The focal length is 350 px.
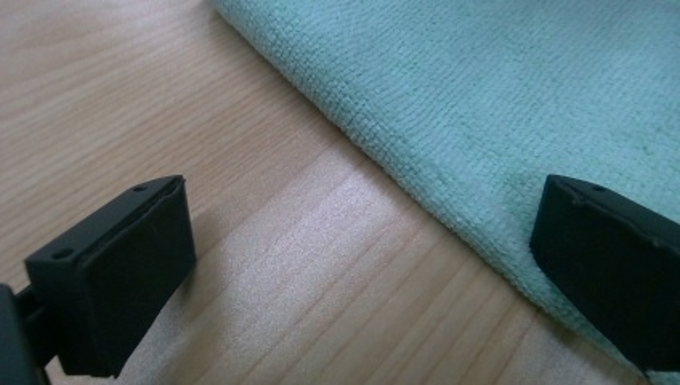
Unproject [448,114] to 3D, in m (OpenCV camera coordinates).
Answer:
(0.031, -0.022, 0.100)

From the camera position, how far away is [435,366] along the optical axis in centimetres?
8.6

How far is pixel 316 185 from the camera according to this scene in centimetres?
10.5

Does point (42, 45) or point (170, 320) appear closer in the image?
point (170, 320)

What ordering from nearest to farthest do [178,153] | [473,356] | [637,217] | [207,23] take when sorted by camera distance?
[637,217]
[473,356]
[178,153]
[207,23]

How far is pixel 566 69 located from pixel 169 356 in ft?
0.472

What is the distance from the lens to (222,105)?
4.54 inches

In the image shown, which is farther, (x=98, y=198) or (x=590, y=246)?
(x=98, y=198)

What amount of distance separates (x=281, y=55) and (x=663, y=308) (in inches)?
4.01

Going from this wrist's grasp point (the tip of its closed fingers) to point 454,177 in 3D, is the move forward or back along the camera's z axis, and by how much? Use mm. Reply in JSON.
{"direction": "back", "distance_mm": 21}

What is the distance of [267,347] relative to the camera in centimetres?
8.7

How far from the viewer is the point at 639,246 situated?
0.199 feet

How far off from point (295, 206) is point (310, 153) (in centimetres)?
1.8

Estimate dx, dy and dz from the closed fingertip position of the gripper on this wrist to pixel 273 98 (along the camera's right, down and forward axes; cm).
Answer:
(-3.2, -3.4, 0.5)

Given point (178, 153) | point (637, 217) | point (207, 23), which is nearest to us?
point (637, 217)

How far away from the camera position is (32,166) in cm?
10.5

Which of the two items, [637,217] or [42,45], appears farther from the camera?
[42,45]

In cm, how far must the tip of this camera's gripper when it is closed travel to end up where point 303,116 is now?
3.5

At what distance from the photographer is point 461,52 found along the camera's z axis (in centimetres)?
11.0

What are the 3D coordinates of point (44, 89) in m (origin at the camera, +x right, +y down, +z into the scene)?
(-0.100, -0.035, 0.116)

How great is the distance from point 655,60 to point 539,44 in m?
0.039

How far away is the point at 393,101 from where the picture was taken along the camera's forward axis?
9.7 centimetres

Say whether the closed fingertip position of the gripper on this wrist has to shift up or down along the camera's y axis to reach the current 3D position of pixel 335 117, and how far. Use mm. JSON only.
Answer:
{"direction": "up", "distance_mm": 24}

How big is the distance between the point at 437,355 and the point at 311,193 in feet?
0.180

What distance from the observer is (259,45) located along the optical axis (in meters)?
0.106

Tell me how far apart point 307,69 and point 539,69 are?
7.5 cm

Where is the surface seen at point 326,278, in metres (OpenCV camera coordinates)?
(-0.004, 0.023, 0.094)
